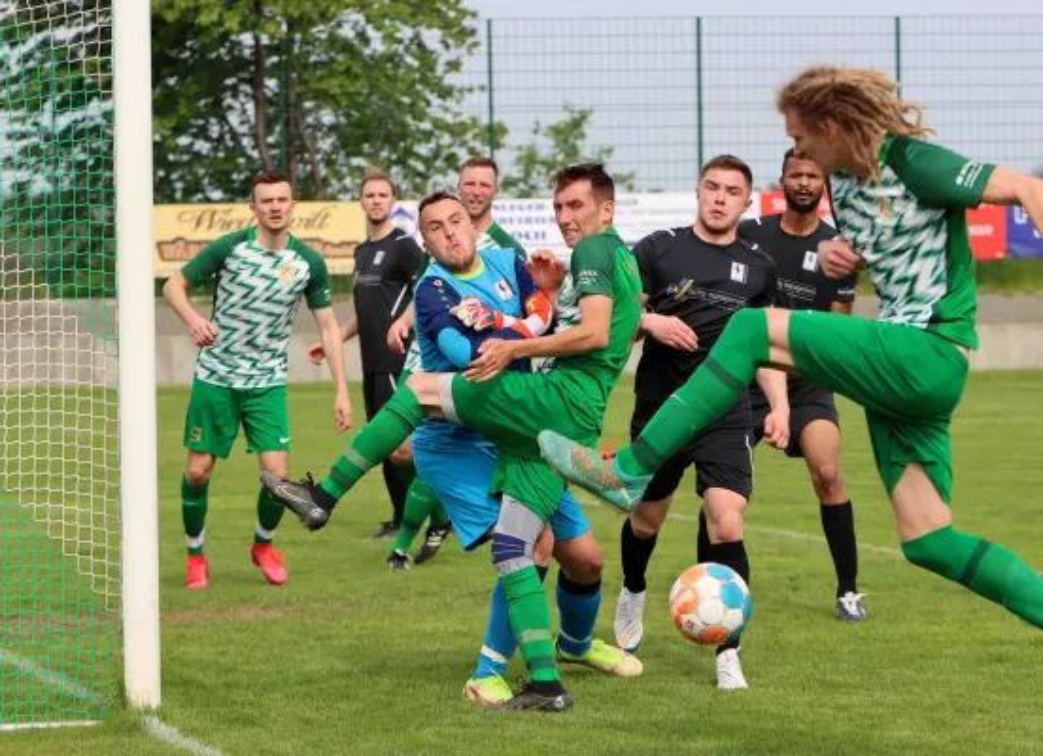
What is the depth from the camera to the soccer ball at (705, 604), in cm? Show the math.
Opposite edges: (710, 562), (710, 645)
True size across the view ≈ 30.1 cm
Size in pixels = 645 - 562 = 83 px
Focal length ≈ 2470 px
Depth = focal length × true size / size in pixels = 2470 × 30.1 / 83 = 895.7 cm
